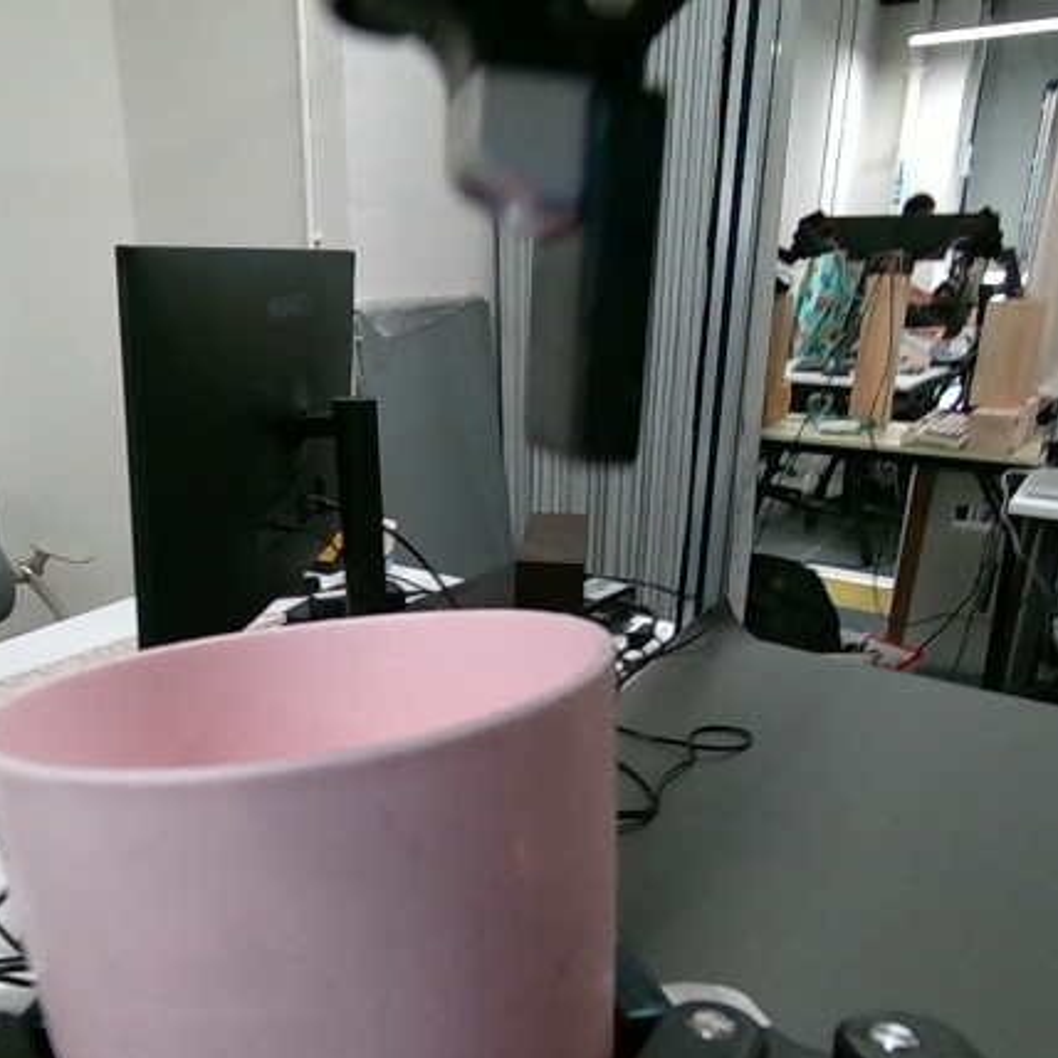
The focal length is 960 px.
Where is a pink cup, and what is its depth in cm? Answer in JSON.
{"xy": [312, 863], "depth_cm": 8.2}
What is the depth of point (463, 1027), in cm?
9.1
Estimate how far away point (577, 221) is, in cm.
20.6
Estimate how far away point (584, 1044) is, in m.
0.104
